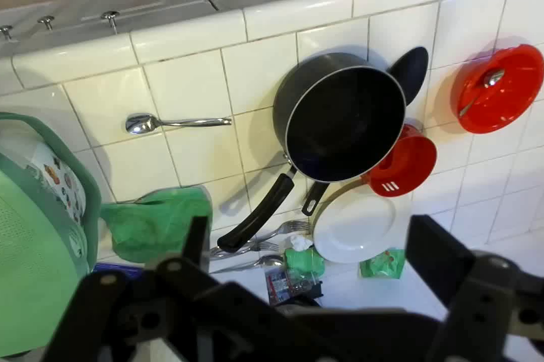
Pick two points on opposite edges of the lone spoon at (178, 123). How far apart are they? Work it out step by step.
Actual size ≈ 16.1 cm
Edges: (125, 123), (230, 123)
Size in the image = 230 − 125 = 105 px
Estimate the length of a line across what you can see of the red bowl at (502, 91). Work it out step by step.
Actual size ≈ 13.0 cm
Edges: (478, 54), (518, 117)
Size in the image = √((518 − 478)² + (117 − 54)²) = 75 px
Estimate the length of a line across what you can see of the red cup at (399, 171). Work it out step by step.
Actual size ≈ 12.1 cm
Edges: (380, 195), (427, 137)
Size in the image = √((427 − 380)² + (195 − 137)²) = 75 px
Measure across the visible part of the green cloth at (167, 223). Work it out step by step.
Actual size ≈ 18.2 cm
Edges: (112, 238), (212, 212)
Size in the image = √((212 − 112)² + (238 − 212)²) = 103 px
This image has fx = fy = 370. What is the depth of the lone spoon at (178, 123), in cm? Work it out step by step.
Depth = focal length × actual size / size in the image = 370 × 16.1 / 105 = 56.7 cm
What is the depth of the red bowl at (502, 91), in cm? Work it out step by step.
Depth = focal length × actual size / size in the image = 370 × 13.0 / 75 = 64.1 cm
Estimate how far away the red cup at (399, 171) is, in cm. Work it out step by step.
Depth = focal length × actual size / size in the image = 370 × 12.1 / 75 = 59.7 cm
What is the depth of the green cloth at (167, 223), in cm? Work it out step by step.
Depth = focal length × actual size / size in the image = 370 × 18.2 / 103 = 65.4 cm
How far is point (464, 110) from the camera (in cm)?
61.2
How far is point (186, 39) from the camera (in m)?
0.507
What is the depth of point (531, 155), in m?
0.746
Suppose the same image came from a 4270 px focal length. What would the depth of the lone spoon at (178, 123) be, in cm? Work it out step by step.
Depth = focal length × actual size / size in the image = 4270 × 16.1 / 105 = 654.7 cm
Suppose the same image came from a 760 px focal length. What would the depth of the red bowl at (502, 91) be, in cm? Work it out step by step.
Depth = focal length × actual size / size in the image = 760 × 13.0 / 75 = 131.7 cm
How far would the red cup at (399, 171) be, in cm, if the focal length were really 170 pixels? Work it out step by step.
Depth = focal length × actual size / size in the image = 170 × 12.1 / 75 = 27.4 cm
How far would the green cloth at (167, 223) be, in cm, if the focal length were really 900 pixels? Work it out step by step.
Depth = focal length × actual size / size in the image = 900 × 18.2 / 103 = 159.0 cm
